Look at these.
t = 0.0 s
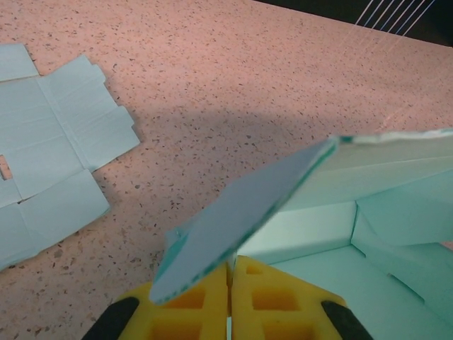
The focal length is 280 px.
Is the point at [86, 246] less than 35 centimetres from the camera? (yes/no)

yes

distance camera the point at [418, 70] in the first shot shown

Close to 44.3 centimetres.

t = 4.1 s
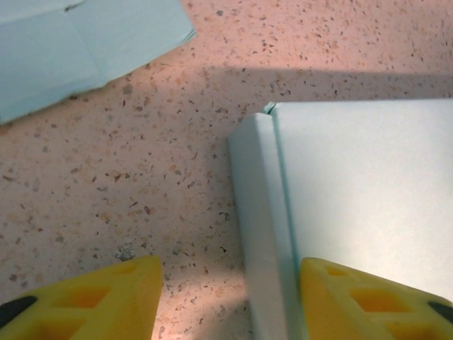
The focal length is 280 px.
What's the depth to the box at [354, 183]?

The box at [354, 183] sits about 10.5 centimetres away.

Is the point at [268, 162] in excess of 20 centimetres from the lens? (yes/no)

no

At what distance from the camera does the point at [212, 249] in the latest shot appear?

About 12.7 centimetres from the camera.

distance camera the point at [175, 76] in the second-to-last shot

Approximately 26.7 centimetres.

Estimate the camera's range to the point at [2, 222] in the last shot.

I'd estimate 10.3 centimetres.

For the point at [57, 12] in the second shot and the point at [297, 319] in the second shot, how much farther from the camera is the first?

2.6 centimetres.

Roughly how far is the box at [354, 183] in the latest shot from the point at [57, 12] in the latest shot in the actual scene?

roughly 14.2 centimetres

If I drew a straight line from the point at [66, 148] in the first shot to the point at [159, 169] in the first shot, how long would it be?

Looks like 6.7 centimetres.

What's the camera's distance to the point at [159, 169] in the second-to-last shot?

Approximately 21.0 centimetres.

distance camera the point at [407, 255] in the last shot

About 11.0 centimetres from the camera.

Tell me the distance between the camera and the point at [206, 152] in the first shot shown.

23.1 centimetres, roughly.

